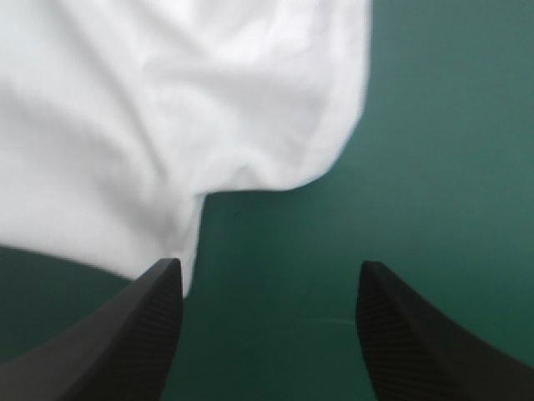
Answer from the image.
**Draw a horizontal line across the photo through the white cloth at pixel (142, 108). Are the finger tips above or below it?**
Below.

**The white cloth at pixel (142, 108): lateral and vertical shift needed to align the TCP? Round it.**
Left 6 centimeters, then up 4 centimeters.

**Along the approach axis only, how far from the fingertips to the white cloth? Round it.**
Approx. 9 centimeters.

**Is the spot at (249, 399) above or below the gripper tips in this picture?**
Below.

